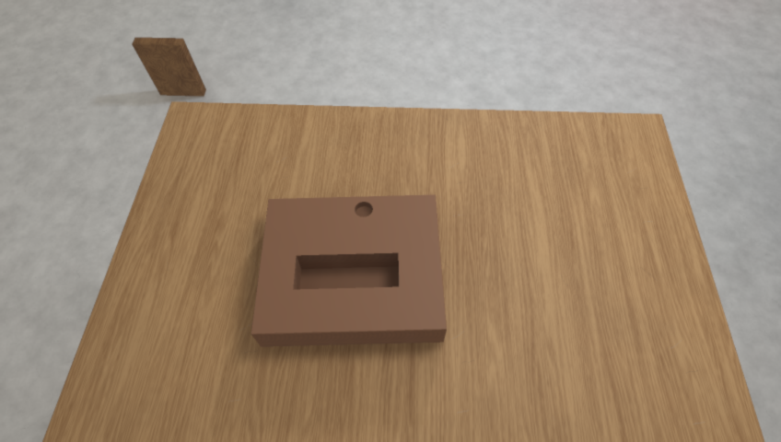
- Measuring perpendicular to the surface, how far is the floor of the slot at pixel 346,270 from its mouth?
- Roughly 1.3 inches.
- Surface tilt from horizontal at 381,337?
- Roughly 90 degrees.
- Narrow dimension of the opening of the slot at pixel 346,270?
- Roughly 1.5 inches.
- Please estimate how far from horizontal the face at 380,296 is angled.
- Roughly 0 degrees.
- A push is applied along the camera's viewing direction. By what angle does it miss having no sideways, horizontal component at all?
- Roughly 31 degrees.
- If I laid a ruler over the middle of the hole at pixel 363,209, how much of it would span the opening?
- Roughly 0.8 inches.
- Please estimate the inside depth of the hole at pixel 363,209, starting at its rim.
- Roughly 0.4 inches.
